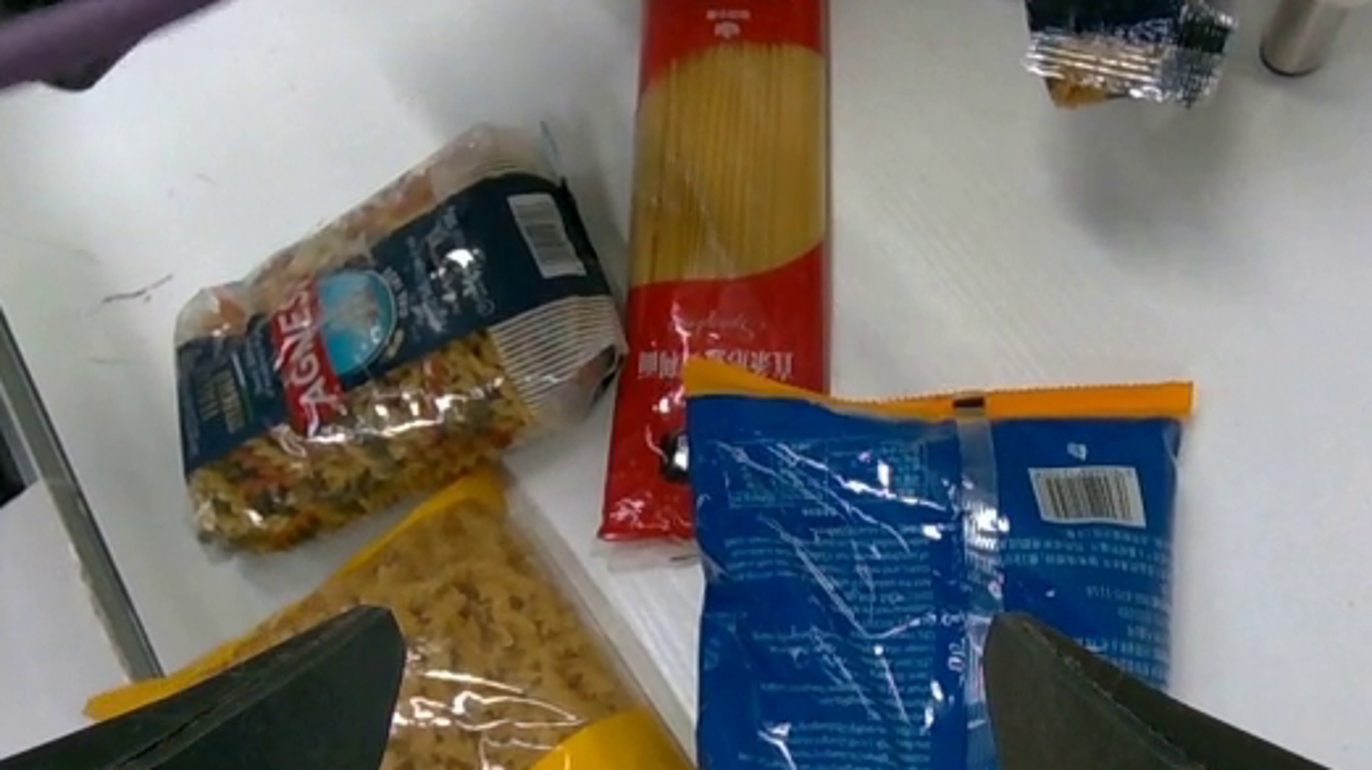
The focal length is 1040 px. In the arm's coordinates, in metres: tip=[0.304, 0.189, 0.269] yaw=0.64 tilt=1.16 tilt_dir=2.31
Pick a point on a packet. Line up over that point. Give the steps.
Packet: pixel (731, 127)
Going straight down, the gripper lands at: (840, 724)
Gap right in the image ~ -0.042 m
Gap up in the image ~ 0.247 m
Image right, in the arm's axes = (cos(yaw), sin(yaw)) = (cos(0.64), sin(0.64)) = (0.802, 0.597)
Image up, in the arm's axes = (-sin(yaw), cos(yaw)) = (-0.597, 0.802)
Move = gap right * image right + gap up * image up = -0.042 * (0.802, 0.597) + 0.247 * (-0.597, 0.802) = (-0.181, 0.173) m
Goal = tip + move = (0.304, 0.189) + (-0.181, 0.173) = (0.123, 0.362) m
Distance to move = sqrt((-0.181)**2 + 0.173**2) = 0.250 m
Lined up before moving (within 0.02 m)? 0.250 >= 0.02, so no
